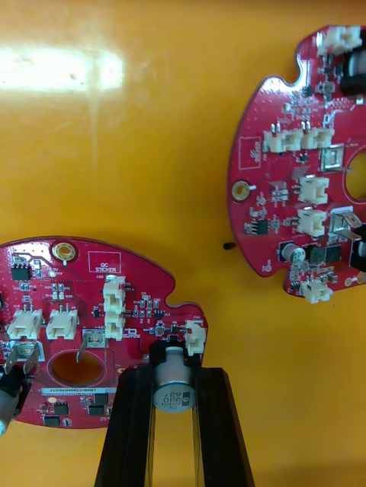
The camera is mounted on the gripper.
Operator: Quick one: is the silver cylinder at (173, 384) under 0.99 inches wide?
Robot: yes
